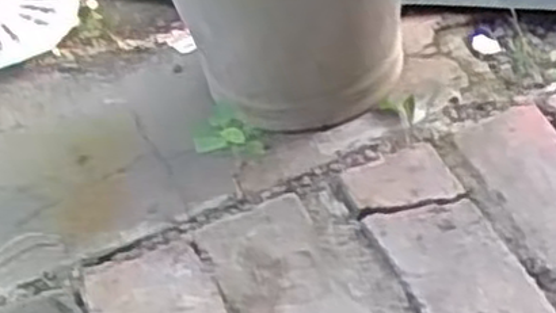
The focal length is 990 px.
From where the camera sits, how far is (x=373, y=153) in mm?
1038

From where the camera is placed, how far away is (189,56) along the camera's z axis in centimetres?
122.7

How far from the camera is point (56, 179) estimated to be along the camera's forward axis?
3.605 ft

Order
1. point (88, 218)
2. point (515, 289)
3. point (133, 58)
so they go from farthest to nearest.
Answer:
1. point (133, 58)
2. point (88, 218)
3. point (515, 289)

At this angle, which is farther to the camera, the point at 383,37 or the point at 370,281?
the point at 383,37

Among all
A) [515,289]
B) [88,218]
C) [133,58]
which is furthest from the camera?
[133,58]

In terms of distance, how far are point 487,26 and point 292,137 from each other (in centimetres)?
30.9

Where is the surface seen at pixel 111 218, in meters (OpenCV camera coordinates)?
(-0.168, 0.063, 1.034)

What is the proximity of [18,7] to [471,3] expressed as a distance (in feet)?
1.88

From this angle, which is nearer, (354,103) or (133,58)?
(354,103)

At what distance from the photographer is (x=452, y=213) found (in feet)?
3.14

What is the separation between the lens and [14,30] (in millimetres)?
1262

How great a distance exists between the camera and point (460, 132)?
1041 mm

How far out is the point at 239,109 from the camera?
1094mm

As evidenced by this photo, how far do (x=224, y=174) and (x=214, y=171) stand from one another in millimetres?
10

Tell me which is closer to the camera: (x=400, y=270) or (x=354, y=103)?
(x=400, y=270)

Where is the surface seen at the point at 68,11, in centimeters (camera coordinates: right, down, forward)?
(-26.6, -18.6, 129.4)

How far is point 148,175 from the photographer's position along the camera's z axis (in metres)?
1.08

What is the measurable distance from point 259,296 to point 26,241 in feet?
0.76

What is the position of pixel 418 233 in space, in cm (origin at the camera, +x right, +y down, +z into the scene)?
(13.5, 7.4, 94.8)

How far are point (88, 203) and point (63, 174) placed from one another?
61 mm

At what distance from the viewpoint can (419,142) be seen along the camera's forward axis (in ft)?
3.40

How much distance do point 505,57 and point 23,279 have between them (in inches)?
23.34
